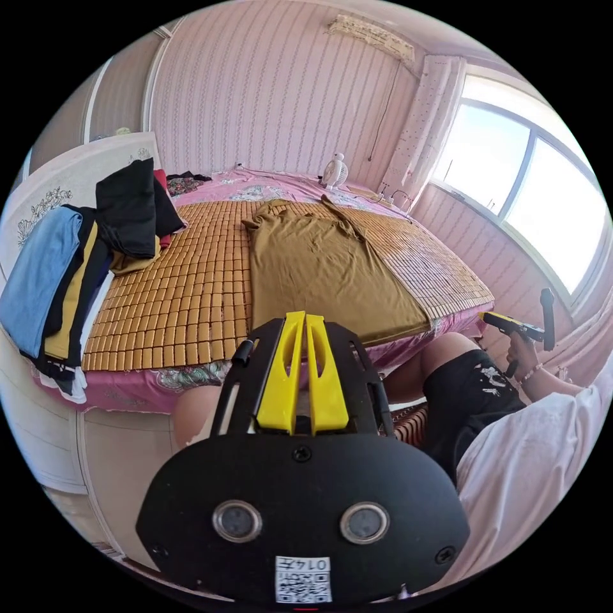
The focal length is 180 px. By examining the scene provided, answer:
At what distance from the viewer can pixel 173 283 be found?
0.367 meters

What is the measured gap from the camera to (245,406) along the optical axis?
0.208ft

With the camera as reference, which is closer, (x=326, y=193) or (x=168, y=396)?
(x=168, y=396)

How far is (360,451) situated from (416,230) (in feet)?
4.448

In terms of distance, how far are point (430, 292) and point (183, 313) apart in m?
0.740

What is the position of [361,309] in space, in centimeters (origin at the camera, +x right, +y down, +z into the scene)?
(12.8, -0.9, 42.6)

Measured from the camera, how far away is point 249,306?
0.374 metres

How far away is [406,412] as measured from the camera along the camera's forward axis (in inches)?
13.02

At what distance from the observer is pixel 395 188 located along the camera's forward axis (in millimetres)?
1666

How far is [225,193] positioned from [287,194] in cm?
37.4

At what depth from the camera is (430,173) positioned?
1.240 m

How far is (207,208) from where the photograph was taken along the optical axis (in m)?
0.675

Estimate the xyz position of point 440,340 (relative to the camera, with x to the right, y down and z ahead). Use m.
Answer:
(0.376, 0.077, 0.428)

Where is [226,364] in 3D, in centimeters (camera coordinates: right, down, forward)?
(-15.1, 9.4, 30.3)

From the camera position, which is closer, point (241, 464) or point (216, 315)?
point (241, 464)

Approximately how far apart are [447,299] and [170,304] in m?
0.862

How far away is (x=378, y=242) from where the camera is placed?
720 mm

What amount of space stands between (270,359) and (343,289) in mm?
403

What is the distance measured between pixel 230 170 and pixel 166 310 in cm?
182.4

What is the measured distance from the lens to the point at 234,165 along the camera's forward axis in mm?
1346

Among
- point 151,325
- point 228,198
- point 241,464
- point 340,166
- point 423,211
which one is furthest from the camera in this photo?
point 423,211

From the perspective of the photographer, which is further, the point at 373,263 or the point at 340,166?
the point at 340,166

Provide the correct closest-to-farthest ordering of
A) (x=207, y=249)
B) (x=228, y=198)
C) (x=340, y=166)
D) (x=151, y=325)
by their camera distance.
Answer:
(x=151, y=325), (x=207, y=249), (x=228, y=198), (x=340, y=166)
